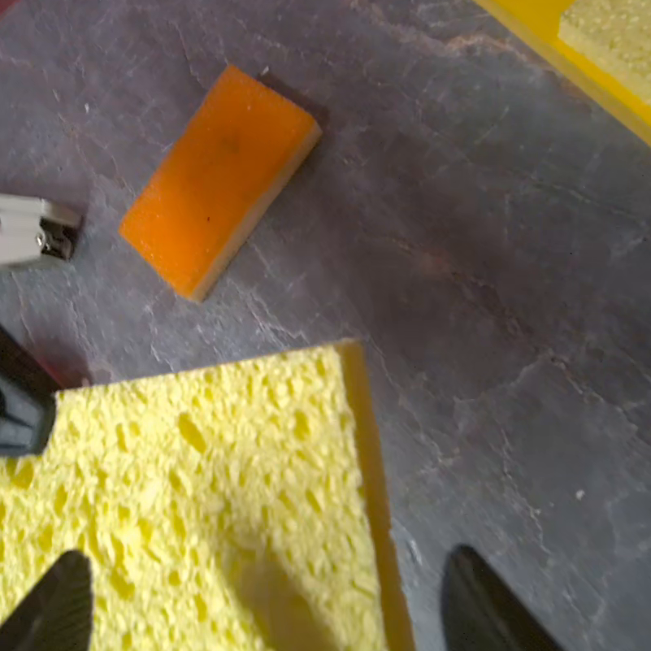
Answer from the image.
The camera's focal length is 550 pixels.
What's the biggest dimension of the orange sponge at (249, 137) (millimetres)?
I'd say 114 mm.
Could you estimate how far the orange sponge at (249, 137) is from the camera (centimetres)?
The camera is 30.5 cm from the orange sponge at (249, 137).
